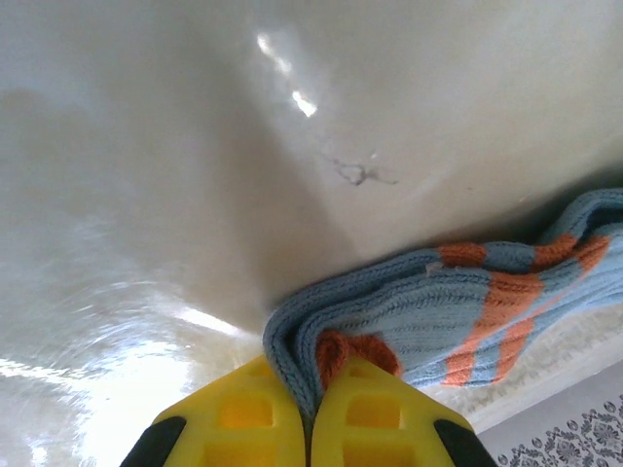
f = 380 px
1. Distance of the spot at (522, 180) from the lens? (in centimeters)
~7.8 centimeters
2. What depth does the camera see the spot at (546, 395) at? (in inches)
~22.0 inches
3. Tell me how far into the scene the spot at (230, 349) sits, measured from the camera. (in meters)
~0.086 meters
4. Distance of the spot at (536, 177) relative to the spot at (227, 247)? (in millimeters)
~65 millimeters
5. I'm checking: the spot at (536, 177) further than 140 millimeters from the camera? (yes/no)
no
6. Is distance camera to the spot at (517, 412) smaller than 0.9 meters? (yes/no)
yes
